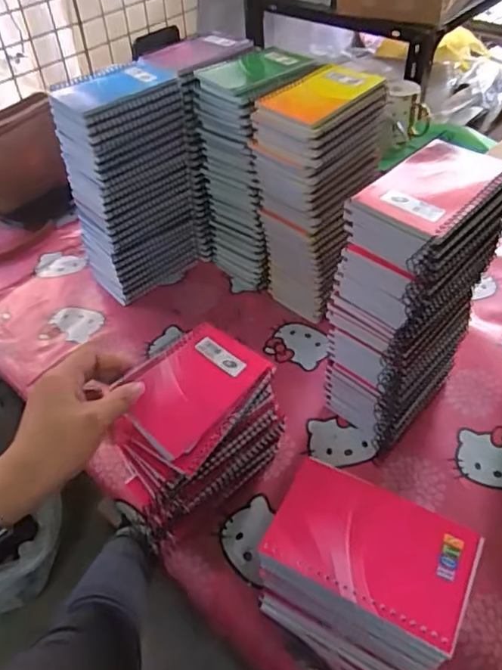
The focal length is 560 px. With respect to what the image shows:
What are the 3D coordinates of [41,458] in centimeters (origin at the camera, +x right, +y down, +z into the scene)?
(-15.3, 8.9, 41.9)

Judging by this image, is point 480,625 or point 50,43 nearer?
point 480,625

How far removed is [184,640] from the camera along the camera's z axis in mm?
1134

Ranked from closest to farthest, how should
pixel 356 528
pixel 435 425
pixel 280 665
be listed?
1. pixel 356 528
2. pixel 280 665
3. pixel 435 425

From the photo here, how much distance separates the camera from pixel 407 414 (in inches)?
23.32

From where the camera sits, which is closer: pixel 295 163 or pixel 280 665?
pixel 280 665

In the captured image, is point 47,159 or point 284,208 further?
point 47,159

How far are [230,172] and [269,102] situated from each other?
4.74 inches

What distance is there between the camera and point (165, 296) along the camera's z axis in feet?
2.667

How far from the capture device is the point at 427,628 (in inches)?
14.08

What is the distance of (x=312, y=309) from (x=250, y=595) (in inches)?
13.95

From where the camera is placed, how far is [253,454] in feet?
1.837

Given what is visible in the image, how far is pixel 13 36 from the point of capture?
3.199 feet

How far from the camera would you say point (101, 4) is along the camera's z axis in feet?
3.503

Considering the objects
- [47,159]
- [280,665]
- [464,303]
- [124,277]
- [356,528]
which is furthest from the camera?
[47,159]

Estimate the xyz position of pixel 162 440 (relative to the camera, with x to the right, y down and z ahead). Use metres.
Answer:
(-0.074, 0.086, 0.476)

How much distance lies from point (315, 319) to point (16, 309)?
0.421 meters

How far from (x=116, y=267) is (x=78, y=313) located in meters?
0.095

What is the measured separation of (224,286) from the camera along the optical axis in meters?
0.820

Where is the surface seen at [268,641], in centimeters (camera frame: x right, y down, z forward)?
(1.4, 26.0, 50.3)

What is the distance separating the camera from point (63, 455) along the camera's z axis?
42.3 centimetres

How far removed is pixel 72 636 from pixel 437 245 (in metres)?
0.626

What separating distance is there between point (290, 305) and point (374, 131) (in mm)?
255
